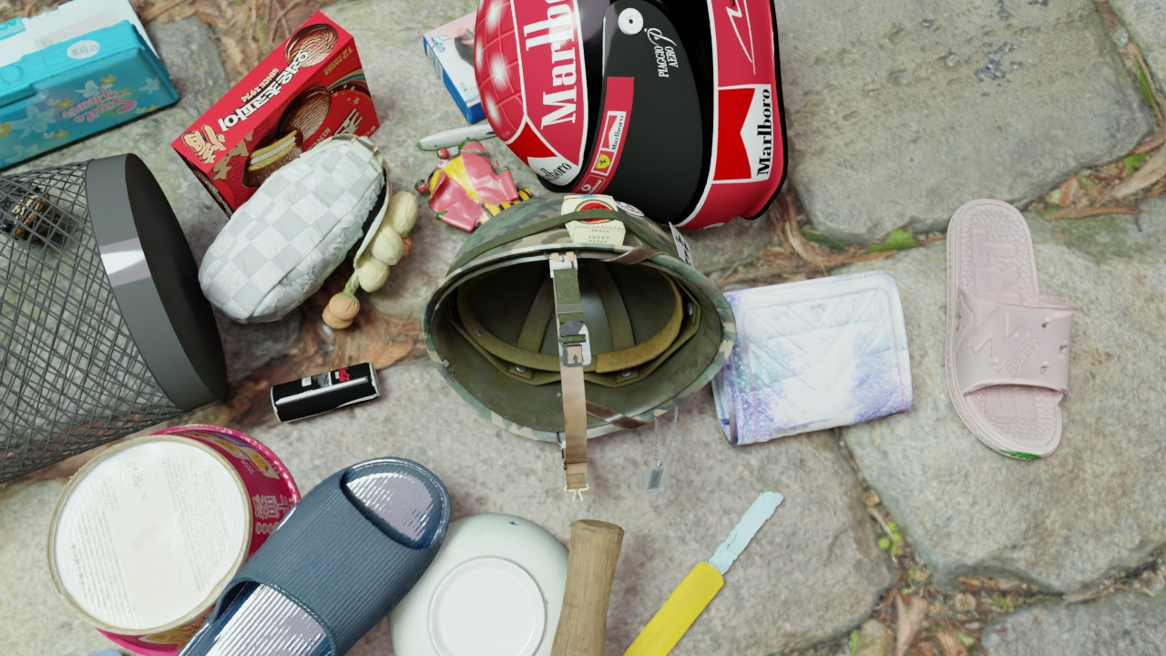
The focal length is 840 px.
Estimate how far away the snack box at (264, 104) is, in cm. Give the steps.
Opposite edges: (200, 181), (355, 43)
True span ≈ 17.0 cm
Span in pixels = √((355 - 200)² + (181 - 43)²) = 208 px
Distance from the camera = focal length · true span / span in pixels = 840 · 17.0 / 208 = 68.7 cm
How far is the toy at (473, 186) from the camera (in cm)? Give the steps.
Opposite edges: (439, 150), (502, 210)
True span ≈ 7.6 cm
Span in pixels = √((502 - 439)² + (210 - 150)²) = 87 px
Distance from the camera = focal length · true span / span in pixels = 840 · 7.6 / 87 = 73.4 cm
